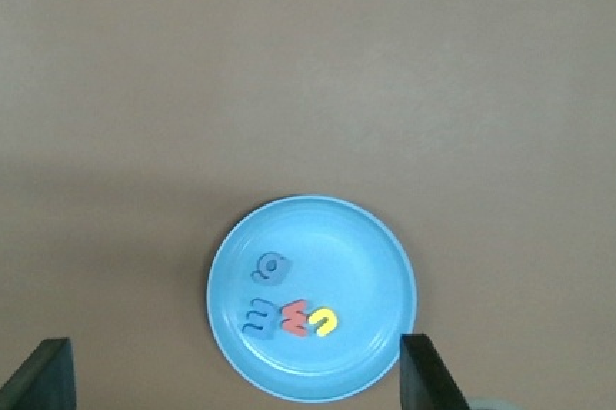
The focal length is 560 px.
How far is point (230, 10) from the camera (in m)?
0.549
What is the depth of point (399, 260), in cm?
52.1
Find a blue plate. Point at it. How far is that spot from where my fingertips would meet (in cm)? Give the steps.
Where the fingertips would meet: pixel (238, 343), depth ≈ 16.4 cm
Blue plate: pixel (310, 279), depth ≈ 53.9 cm
Ahead = object depth - fingertip depth = 53.9 - 16.4 = 37.5 cm
Right of the fingertips ≈ 4.6 cm
Down from the fingertips ≈ 7.4 cm
Straight-line distance = sqrt(ahead^2 + right^2 + down^2) = sqrt(37.5^2 + 4.6^2 + 7.4^2) = 38.5 cm
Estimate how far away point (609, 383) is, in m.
0.528
